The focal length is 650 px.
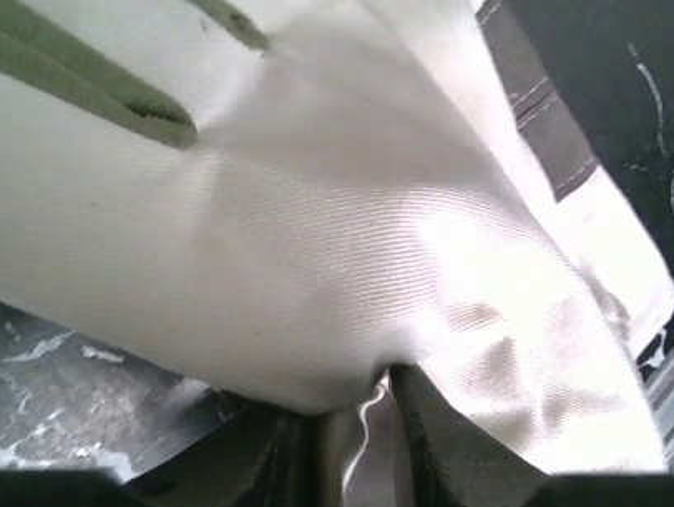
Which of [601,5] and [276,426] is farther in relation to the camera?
[601,5]

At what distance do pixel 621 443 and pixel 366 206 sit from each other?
0.325ft

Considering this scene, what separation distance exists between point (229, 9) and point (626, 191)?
188 mm

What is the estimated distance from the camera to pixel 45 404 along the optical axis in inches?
6.34

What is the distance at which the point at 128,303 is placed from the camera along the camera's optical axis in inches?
4.32

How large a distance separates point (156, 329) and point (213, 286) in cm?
1.2

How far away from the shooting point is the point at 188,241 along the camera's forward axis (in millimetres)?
110

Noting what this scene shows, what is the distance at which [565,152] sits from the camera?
220 millimetres

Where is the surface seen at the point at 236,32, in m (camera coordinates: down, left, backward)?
(-0.041, 0.018, -0.122)

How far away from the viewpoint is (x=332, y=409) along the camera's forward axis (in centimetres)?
12.1

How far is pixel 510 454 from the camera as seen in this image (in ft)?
0.283

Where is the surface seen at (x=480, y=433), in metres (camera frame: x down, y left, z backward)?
(0.026, -0.021, -0.094)

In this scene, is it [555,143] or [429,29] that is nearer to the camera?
[429,29]

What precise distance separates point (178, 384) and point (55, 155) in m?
0.089

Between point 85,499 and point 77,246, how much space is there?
3.05 inches

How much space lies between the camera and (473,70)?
0.171 metres

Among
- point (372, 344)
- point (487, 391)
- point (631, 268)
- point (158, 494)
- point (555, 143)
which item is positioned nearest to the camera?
point (158, 494)

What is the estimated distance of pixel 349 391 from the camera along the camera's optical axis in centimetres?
12.1

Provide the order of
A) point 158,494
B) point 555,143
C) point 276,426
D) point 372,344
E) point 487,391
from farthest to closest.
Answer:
point 555,143 → point 487,391 → point 372,344 → point 276,426 → point 158,494

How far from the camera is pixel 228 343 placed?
11.2 centimetres

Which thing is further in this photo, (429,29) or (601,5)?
(601,5)

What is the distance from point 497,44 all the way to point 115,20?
4.96 inches

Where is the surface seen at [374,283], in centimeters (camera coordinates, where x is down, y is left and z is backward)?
(0.5, -0.7, -11.7)
